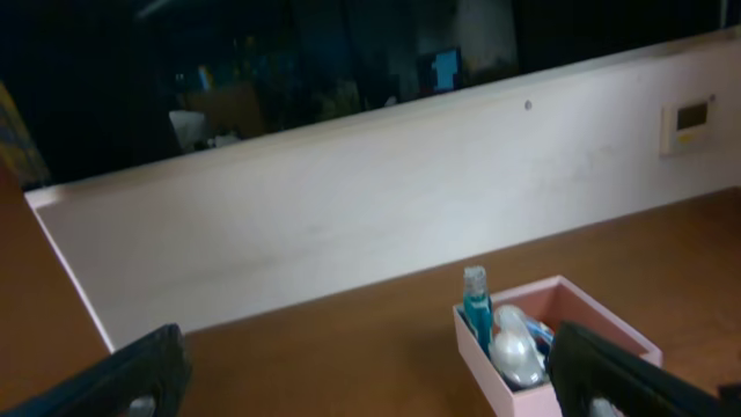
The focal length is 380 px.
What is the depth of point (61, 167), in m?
0.76
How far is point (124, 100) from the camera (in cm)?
73.9
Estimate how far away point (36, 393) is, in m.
0.64
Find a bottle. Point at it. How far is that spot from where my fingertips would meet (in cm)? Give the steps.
Where the fingertips would meet: at (367, 342), depth ≈ 9.5 cm
Bottle: at (515, 363), depth ≈ 44.7 cm
Forward = object depth − fingertip depth = 44.7 − 9.5 = 35.2 cm
Right of the fingertips ≈ 17.3 cm
Down from the fingertips ≈ 15.0 cm
Distance = √(forward² + right² + down²) = √(35.2² + 17.3² + 15.0²) = 42.0 cm
